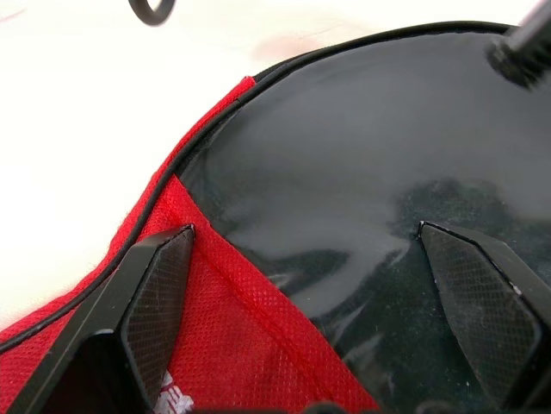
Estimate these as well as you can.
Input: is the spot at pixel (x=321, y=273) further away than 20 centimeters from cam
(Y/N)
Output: N
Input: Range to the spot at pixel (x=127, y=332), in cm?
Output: 6.1
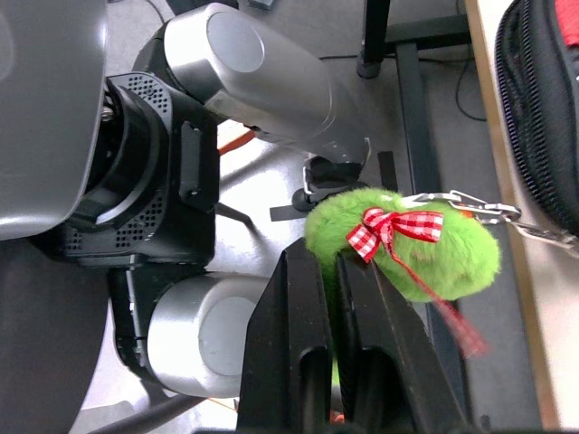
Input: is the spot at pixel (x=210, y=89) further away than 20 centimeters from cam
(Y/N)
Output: Y
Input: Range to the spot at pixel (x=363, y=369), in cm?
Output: 6.5
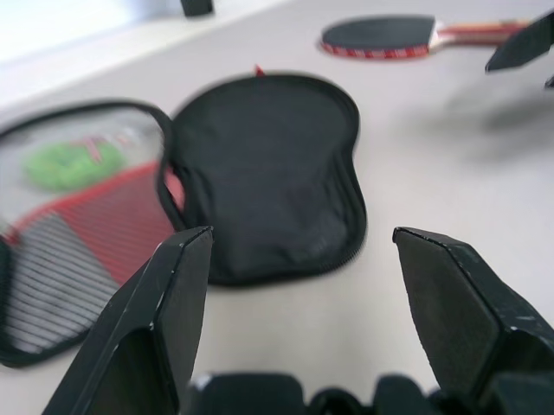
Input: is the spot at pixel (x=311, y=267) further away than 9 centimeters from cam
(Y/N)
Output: Y
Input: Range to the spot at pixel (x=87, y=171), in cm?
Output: 26.6
